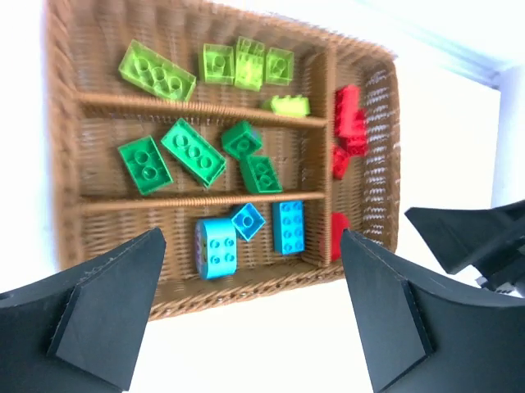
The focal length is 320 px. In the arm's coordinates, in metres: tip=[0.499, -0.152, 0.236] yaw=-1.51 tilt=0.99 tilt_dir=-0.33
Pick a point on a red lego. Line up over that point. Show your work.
Red lego: pixel (340, 155)
Where the gripper would land: (156, 217)
Error right in the image ≈ 0.225 m
Error up in the image ≈ 0.074 m
Image right, in the arm's axes = (cos(yaw), sin(yaw)) = (cos(-1.51), sin(-1.51)) = (0.061, -0.998)
Image up, in the arm's axes = (-sin(yaw), cos(yaw)) = (0.998, 0.061)
Move = error right × image right + error up × image up = 0.225 × (0.061, -0.998) + 0.074 × (0.998, 0.061) = (0.088, -0.220) m
New position = tip + move = (0.499, -0.152) + (0.088, -0.220) = (0.587, -0.372) m
Distance to move = √(0.088² + (-0.220)²) = 0.237 m
Already lined up (within 0.02 m)? 0.237 ≥ 0.02, so no
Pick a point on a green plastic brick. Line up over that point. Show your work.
Green plastic brick: pixel (143, 67)
Where the gripper would land: (156, 217)
Error right in the image ≈ -0.018 m
Error up in the image ≈ 0.143 m
Image right, in the arm's axes = (cos(yaw), sin(yaw)) = (cos(-1.51), sin(-1.51)) = (0.061, -0.998)
Image up, in the arm's axes = (-sin(yaw), cos(yaw)) = (0.998, 0.061)
Move = error right × image right + error up × image up = -0.018 × (0.061, -0.998) + 0.143 × (0.998, 0.061) = (0.142, 0.027) m
New position = tip + move = (0.499, -0.152) + (0.142, 0.027) = (0.641, -0.125) m
Distance to move = √(0.142² + 0.027²) = 0.145 m
Already lined up (within 0.02 m)? 0.145 ≥ 0.02, so no
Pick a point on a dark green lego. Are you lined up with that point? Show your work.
Dark green lego: pixel (241, 139)
Where the gripper would land: (156, 217)
Error right in the image ≈ 0.081 m
Error up in the image ≈ 0.082 m
Image right, in the arm's axes = (cos(yaw), sin(yaw)) = (cos(-1.51), sin(-1.51)) = (0.061, -0.998)
Image up, in the arm's axes = (-sin(yaw), cos(yaw)) = (0.998, 0.061)
Move = error right × image right + error up × image up = 0.081 × (0.061, -0.998) + 0.082 × (0.998, 0.061) = (0.087, -0.076) m
New position = tip + move = (0.499, -0.152) + (0.087, -0.076) = (0.586, -0.228) m
Distance to move = √(0.087² + (-0.076)²) = 0.116 m
Lined up (within 0.02 m)? 0.116 ≥ 0.02, so no
